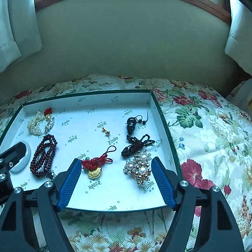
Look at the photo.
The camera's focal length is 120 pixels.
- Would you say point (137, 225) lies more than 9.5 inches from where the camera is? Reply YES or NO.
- NO.
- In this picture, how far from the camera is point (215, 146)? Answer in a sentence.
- Point (215, 146) sits about 7.3 inches away.
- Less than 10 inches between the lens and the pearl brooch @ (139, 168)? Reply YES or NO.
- YES.
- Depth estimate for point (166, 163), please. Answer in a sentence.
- Point (166, 163) sits about 6.4 inches away.
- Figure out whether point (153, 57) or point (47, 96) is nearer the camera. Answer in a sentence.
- Point (47, 96) is nearer the lens.
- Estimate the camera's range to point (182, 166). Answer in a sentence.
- The depth is 6.4 inches.
